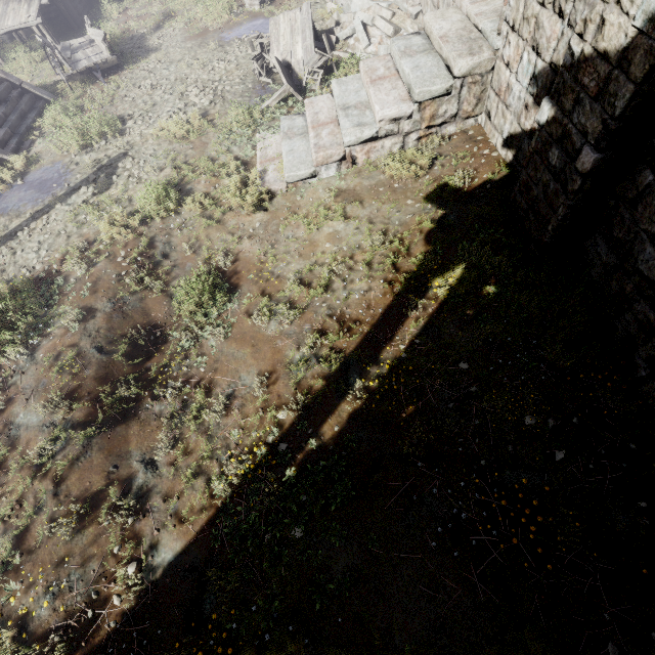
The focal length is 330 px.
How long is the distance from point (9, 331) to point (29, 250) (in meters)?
2.44

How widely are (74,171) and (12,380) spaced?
664 centimetres

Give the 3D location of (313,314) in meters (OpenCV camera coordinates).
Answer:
(-0.26, -0.24, 6.19)

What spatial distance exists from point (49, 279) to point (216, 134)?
572cm

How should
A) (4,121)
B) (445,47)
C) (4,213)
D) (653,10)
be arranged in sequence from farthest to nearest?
(4,121)
(4,213)
(445,47)
(653,10)

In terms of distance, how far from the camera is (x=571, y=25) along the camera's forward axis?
419 cm

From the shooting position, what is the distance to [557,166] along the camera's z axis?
14.2 ft

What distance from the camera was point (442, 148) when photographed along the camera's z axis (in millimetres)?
7020

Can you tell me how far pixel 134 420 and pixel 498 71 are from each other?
29.9ft

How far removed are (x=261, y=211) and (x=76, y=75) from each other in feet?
36.7

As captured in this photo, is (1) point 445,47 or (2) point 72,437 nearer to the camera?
(2) point 72,437

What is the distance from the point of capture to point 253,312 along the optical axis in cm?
662

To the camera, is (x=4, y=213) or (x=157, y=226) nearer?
(x=157, y=226)

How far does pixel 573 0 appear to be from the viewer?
4.09m

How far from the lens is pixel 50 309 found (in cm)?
689

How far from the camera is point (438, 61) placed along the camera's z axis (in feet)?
21.7

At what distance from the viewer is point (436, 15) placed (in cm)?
701

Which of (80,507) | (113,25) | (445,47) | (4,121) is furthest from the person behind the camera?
(113,25)

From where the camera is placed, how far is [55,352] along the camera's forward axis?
6.34 metres

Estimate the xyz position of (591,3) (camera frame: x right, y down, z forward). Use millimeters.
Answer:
(2760, -3392, 3430)

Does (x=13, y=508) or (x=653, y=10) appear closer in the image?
(x=653, y=10)

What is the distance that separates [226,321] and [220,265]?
161cm

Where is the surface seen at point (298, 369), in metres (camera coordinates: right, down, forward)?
(-0.51, 0.74, 5.67)
